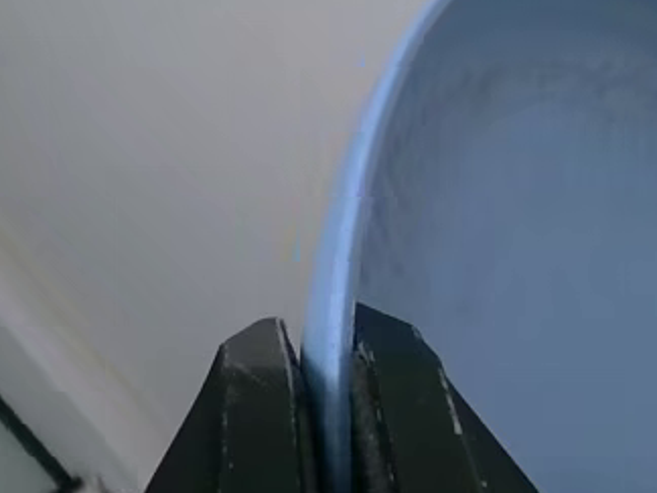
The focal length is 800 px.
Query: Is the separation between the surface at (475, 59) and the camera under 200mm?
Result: yes
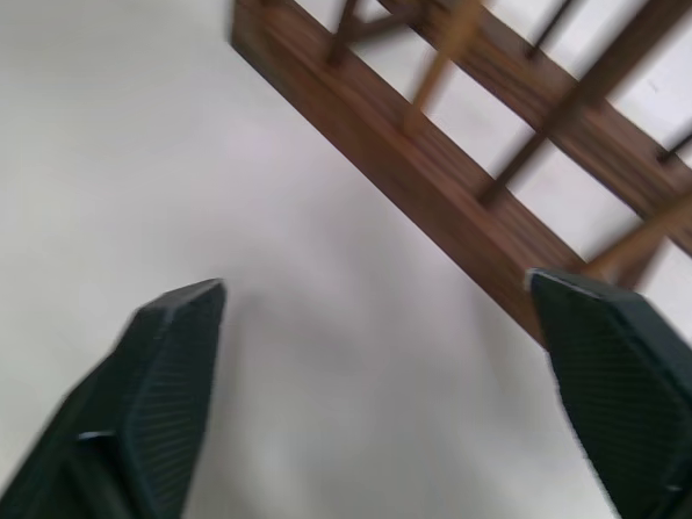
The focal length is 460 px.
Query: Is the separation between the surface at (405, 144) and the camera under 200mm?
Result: yes
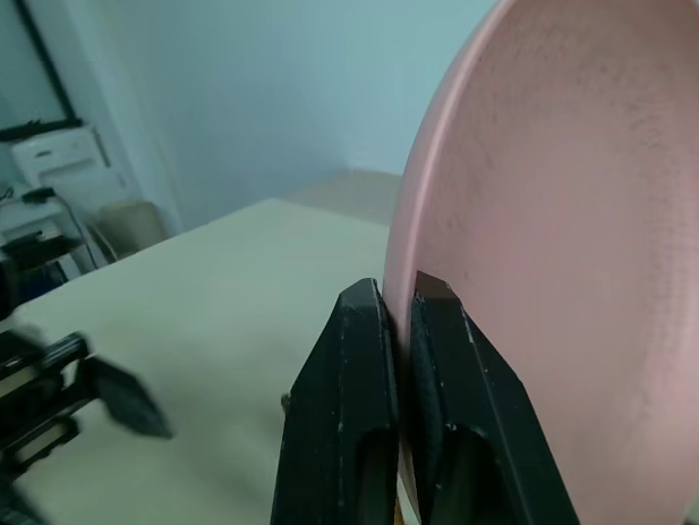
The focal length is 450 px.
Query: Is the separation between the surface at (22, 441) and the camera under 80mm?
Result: no
